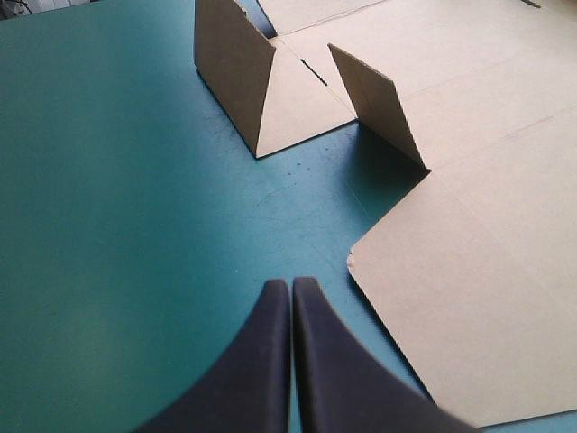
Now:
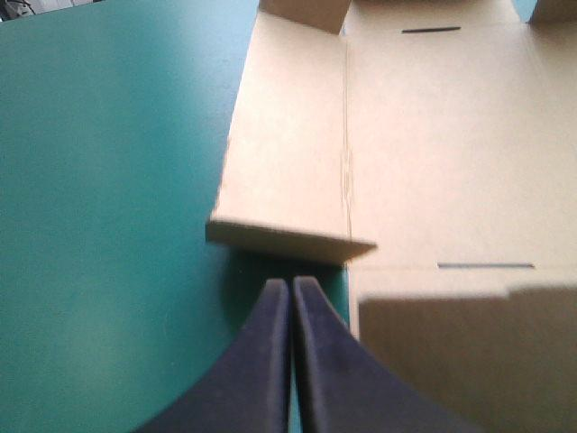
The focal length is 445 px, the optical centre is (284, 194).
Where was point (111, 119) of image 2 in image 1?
[108, 119]
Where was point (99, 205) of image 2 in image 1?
[96, 204]
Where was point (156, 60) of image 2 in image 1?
[154, 61]
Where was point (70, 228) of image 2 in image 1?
[67, 227]
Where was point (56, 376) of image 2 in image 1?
[53, 375]
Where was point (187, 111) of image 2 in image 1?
[186, 112]
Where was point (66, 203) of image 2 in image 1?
[62, 201]
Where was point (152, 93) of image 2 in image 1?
[150, 93]
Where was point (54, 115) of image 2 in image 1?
[50, 114]
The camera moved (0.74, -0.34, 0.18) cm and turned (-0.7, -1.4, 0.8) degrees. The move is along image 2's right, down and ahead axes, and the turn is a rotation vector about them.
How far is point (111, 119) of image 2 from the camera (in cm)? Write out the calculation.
Same point in image 1: (108, 119)
Lens distortion: small
Corrected for the turn = (108, 119) rotated by (0.7, 1.4, -0.8) degrees = (119, 116)
Parallax in x = 119 - 111 = 8 px, too small to triangulate
Estimated depth ≈ 45.0 cm
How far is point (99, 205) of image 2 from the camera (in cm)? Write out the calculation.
Same point in image 1: (96, 204)
Lens distortion: small
Corrected for the turn = (96, 204) rotated by (0.7, 1.4, -0.8) degrees = (109, 201)
Parallax in x = 109 - 99 = 10 px
Pixels from centre = 109 - 284 = -175 px
Depth = (focal length * move right - pixels from centre * move ahead) / parallax = (445 * 0.74 - (-175) * 0.18) / 10 = (329.3 - (-31.5)) / 10 = 360.8 / 10 = 36.1 cm
